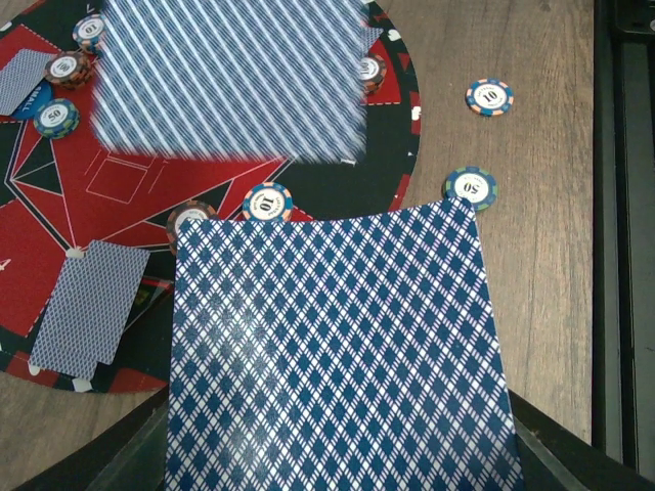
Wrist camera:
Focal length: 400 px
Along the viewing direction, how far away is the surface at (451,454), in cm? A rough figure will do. Approx. 6cm.
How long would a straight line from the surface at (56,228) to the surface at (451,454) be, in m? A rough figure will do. Approx. 0.38m.
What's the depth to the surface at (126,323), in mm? Approx. 299mm.
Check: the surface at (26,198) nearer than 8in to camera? No.
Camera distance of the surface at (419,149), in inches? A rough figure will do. Approx. 13in.
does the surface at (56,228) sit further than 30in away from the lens No.
